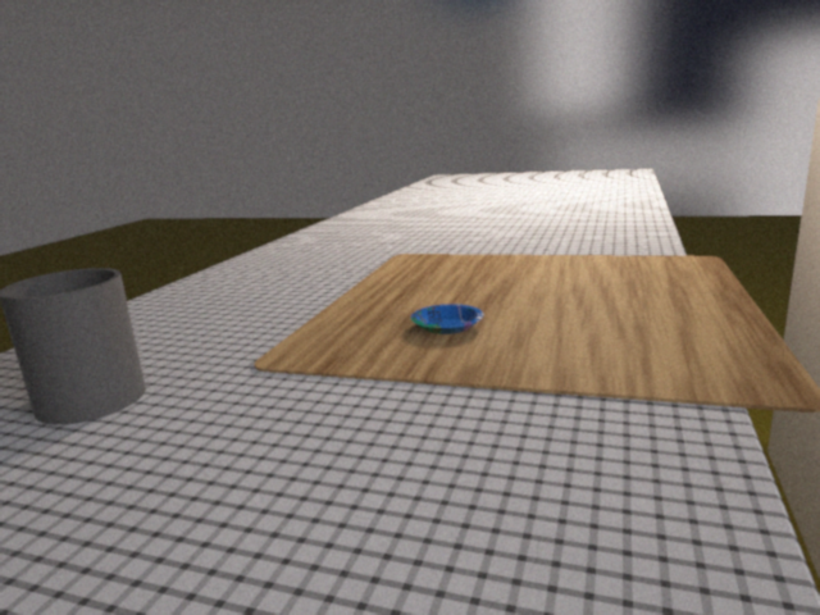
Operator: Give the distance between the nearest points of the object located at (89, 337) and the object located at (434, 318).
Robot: about 191 millimetres
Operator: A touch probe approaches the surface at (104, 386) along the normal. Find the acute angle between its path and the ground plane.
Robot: about 0°
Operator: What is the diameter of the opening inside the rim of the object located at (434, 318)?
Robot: about 47 millimetres
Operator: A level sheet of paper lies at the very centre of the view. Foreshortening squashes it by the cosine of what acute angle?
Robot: about 72°
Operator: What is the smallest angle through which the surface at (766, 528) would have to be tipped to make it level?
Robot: about 0°
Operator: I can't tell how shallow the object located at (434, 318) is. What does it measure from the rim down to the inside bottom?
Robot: about 7 millimetres
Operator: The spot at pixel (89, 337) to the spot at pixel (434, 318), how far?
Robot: about 245 millimetres
